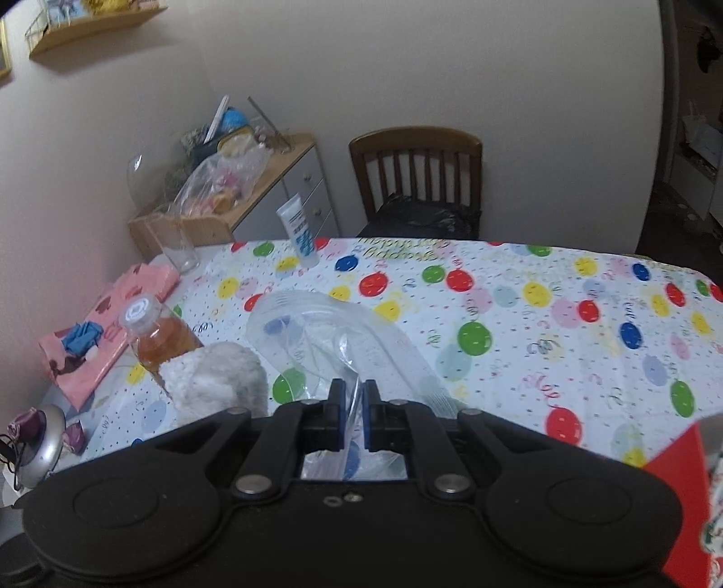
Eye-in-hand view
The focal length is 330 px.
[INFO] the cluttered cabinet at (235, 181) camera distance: 75.4 centimetres
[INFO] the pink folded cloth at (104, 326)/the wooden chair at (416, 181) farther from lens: the wooden chair
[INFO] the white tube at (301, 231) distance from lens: 51.7 centimetres
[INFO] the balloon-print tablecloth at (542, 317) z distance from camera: 38.7 centimetres
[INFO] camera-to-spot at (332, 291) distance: 50.5 centimetres
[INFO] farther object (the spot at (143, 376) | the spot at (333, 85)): the spot at (333, 85)
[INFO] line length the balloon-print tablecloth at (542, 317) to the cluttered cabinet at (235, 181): 72.5 centimetres
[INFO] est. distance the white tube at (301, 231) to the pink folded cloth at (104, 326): 47.7 centimetres
